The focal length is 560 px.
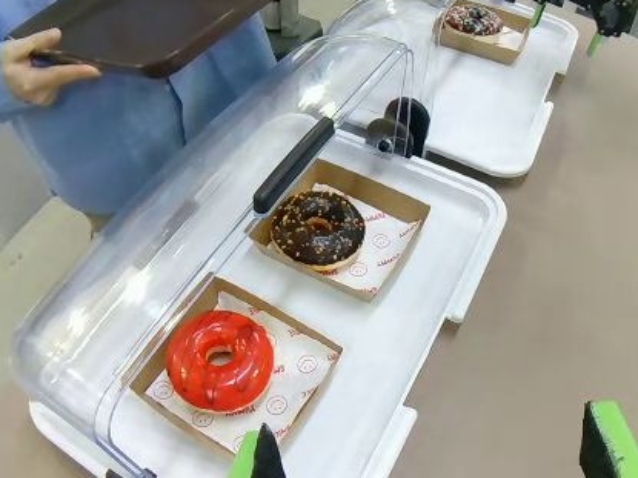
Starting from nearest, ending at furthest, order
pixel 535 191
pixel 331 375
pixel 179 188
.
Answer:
pixel 179 188 → pixel 331 375 → pixel 535 191

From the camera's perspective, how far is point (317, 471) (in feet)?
1.38

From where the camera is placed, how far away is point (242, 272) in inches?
21.02

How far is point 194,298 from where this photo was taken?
0.50m

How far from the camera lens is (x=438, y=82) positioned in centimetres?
75.0

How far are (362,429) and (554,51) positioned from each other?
691mm

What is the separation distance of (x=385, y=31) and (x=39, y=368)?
42.7 cm

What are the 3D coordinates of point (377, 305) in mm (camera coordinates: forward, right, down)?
(520, 55, 62)

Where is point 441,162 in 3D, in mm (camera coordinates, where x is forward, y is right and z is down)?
(651, 146, -93)

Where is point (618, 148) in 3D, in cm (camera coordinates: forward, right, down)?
(69.2, 41.4, -13.2)

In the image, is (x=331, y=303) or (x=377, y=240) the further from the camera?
(x=377, y=240)

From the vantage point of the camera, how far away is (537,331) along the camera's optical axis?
514 mm

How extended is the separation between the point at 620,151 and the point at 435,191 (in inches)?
12.02

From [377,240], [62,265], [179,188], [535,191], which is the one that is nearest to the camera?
[179,188]

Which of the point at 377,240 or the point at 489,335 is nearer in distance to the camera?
the point at 489,335

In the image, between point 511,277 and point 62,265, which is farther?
point 62,265

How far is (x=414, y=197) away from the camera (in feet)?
1.98

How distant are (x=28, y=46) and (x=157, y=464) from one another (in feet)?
1.31

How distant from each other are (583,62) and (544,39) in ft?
0.25

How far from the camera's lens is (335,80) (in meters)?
0.44

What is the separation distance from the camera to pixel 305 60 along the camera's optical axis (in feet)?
1.54

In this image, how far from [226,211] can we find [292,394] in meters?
0.18

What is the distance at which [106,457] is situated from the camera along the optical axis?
40.5 cm
